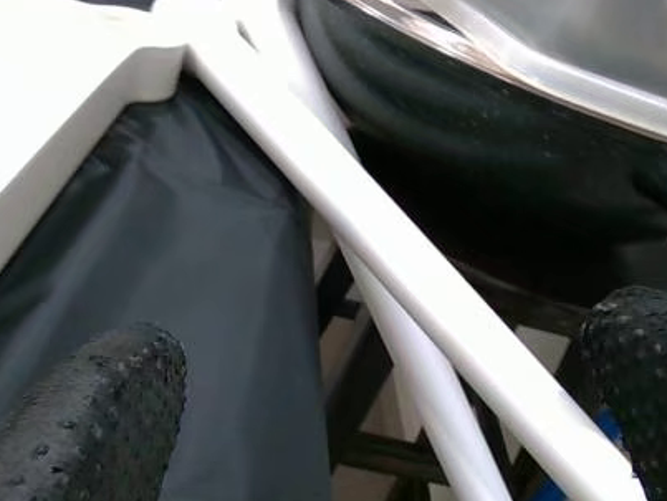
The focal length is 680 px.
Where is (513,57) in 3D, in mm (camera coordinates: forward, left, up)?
(313, -84, 90)

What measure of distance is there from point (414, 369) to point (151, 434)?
0.27 meters

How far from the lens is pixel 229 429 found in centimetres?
21.4

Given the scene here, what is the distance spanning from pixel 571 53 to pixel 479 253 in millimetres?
138

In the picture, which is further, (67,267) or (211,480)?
(67,267)

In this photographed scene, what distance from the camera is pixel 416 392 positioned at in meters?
0.34

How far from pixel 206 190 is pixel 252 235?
0.130 ft

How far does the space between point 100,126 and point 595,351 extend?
290 millimetres

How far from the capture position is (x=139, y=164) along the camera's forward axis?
33.4 cm

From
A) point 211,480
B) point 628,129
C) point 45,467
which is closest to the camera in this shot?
point 45,467

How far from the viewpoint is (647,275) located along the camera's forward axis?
47.3cm

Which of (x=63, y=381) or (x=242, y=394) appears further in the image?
(x=242, y=394)

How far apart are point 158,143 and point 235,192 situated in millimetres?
53

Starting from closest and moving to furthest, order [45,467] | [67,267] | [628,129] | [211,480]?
1. [45,467]
2. [211,480]
3. [67,267]
4. [628,129]

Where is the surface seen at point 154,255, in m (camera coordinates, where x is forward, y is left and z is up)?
(0.278, 0.073, -0.003)

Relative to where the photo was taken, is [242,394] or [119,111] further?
[119,111]

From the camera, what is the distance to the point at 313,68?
43.4cm

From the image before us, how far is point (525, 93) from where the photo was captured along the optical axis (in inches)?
12.46

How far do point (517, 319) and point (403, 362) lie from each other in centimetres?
12.1

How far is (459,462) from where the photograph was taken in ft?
1.10

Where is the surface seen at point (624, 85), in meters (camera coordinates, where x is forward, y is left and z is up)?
(0.312, -0.136, 0.077)

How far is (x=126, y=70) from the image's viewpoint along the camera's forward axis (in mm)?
369

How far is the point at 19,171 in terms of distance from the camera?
244mm
